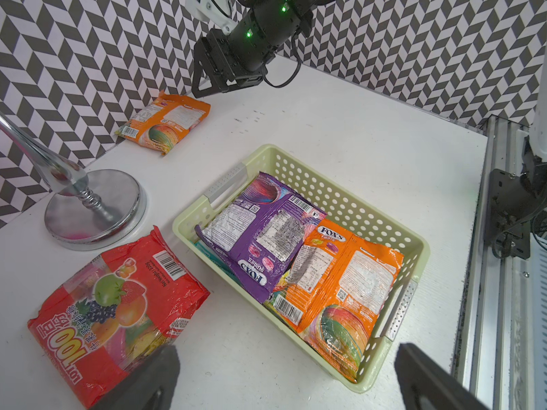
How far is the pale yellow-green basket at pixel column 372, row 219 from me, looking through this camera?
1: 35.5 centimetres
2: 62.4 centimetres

1

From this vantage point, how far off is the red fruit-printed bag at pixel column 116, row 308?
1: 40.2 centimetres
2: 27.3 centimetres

2

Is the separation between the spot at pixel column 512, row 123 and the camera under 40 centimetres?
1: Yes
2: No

2

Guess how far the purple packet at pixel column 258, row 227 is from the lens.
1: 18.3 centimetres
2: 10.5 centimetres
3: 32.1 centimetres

3

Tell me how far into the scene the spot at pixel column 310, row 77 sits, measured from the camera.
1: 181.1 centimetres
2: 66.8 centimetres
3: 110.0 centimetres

2

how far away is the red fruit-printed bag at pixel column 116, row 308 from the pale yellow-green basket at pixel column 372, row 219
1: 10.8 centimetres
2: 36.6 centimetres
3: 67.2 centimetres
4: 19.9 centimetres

2

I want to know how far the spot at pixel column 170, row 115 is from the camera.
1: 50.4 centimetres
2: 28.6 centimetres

1

